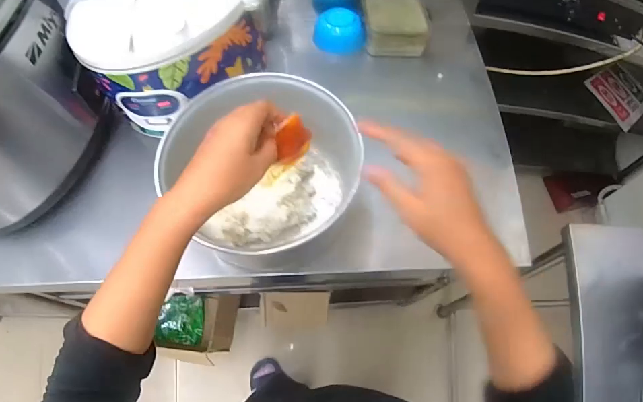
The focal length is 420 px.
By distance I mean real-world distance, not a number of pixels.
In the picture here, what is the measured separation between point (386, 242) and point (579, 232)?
37.0 centimetres

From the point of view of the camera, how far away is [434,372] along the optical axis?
109.1 cm

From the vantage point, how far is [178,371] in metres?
1.23

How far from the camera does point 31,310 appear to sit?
49.66 inches

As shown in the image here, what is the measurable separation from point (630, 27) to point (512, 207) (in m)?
0.61

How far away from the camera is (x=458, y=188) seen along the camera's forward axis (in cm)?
30.2

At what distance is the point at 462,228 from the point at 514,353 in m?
0.11

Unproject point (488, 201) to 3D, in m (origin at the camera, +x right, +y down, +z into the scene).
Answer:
(0.251, -0.007, 0.594)

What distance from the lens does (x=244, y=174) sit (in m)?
0.34

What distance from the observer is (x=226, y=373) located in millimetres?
1265

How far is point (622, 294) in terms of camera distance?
1.924 feet

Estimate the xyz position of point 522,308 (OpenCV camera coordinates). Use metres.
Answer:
(0.160, 0.079, 0.292)

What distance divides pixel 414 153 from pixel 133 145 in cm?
51.5

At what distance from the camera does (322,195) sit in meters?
0.58

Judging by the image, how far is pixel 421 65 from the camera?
2.254 feet

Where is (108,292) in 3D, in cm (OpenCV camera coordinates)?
(-16.5, 6.5, 28.6)
